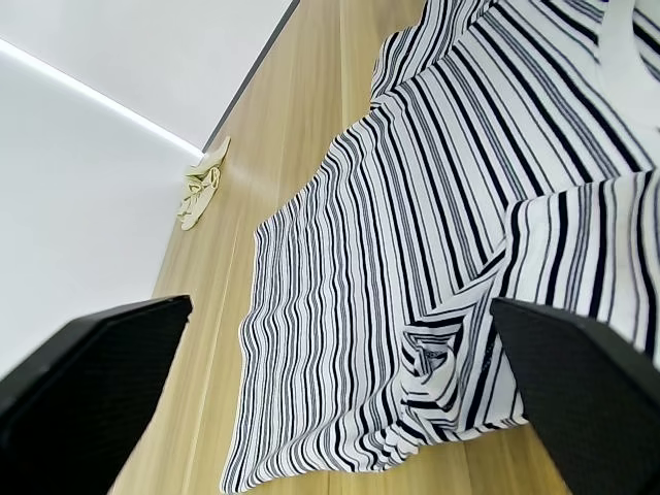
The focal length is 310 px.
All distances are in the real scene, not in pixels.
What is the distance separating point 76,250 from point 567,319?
0.876 metres

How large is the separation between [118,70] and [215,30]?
0.889 ft

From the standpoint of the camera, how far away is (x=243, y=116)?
67.6 cm

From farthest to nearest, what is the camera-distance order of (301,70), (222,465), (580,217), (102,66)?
(102,66) → (301,70) → (222,465) → (580,217)

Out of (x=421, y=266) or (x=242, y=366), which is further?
(x=242, y=366)

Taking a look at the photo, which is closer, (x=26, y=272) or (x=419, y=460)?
(x=419, y=460)

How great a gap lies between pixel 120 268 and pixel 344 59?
66.8 centimetres

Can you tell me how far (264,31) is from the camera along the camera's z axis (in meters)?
0.682

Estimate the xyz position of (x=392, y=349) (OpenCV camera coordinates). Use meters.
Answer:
(0.036, 0.049, 0.191)

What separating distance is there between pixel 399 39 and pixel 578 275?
0.888 feet

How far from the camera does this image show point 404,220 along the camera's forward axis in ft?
0.722

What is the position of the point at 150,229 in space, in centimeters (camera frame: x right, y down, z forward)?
(-46.9, -10.0, 79.6)

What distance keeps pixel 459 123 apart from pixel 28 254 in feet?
2.716

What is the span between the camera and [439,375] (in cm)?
15.5

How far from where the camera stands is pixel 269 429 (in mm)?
253

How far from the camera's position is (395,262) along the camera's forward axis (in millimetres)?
214

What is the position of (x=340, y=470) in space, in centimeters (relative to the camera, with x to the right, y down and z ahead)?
(0.4, 12.3, 19.1)

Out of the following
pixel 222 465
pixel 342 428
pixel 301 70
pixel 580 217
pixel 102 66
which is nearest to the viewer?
pixel 580 217

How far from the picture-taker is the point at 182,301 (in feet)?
0.289

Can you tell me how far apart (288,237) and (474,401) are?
243mm

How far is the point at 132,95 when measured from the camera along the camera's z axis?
800 mm

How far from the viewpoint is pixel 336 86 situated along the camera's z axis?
38.0cm

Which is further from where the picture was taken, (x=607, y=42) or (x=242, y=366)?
(x=242, y=366)
